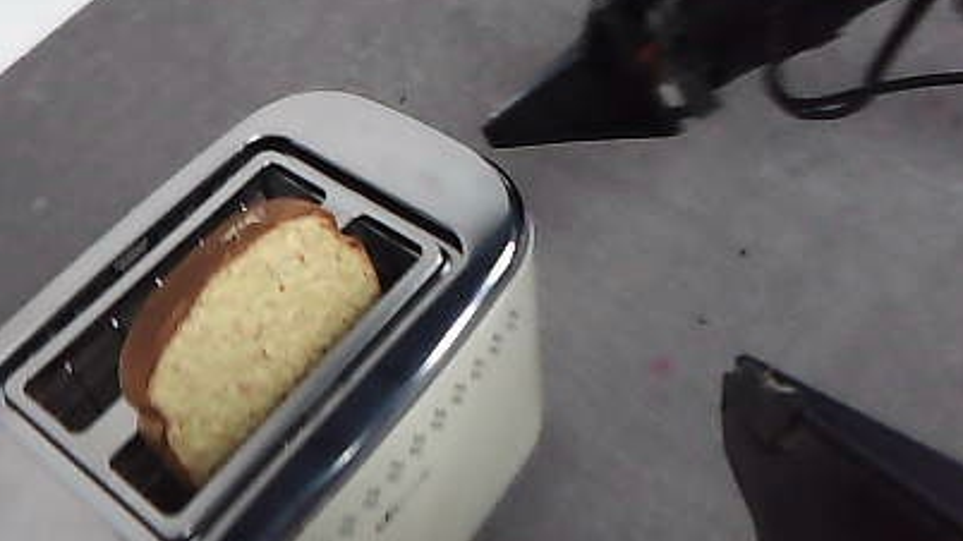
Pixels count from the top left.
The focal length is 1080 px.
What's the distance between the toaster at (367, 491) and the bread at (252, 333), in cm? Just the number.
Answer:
7.2
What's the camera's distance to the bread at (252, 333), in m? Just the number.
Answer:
0.396
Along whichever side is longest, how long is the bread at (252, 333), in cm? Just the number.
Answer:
10.4
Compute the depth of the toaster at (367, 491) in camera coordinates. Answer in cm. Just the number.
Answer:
39.8
